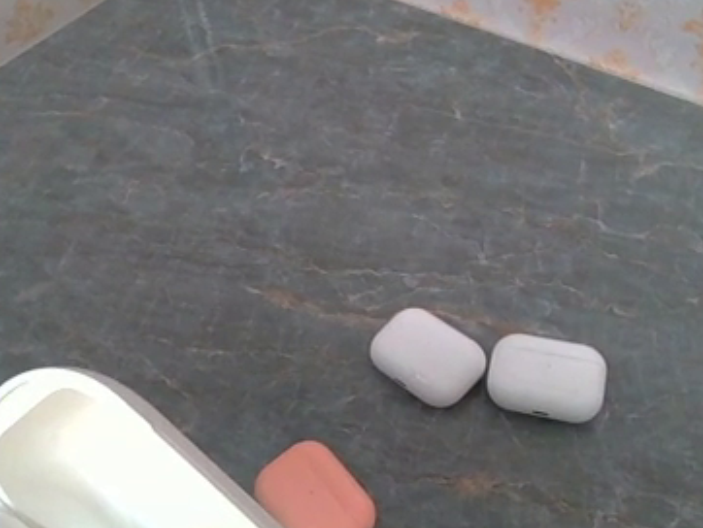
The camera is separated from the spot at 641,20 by 57.9 centimetres.
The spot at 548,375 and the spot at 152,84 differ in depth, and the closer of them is the spot at 548,375.
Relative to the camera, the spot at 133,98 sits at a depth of 62.0 centimetres.
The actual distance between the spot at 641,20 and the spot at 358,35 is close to 22.1 centimetres.
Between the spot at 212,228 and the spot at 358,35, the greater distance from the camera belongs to the spot at 358,35.
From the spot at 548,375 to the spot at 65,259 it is 32.1 centimetres.
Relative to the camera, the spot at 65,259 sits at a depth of 50.4 centimetres.
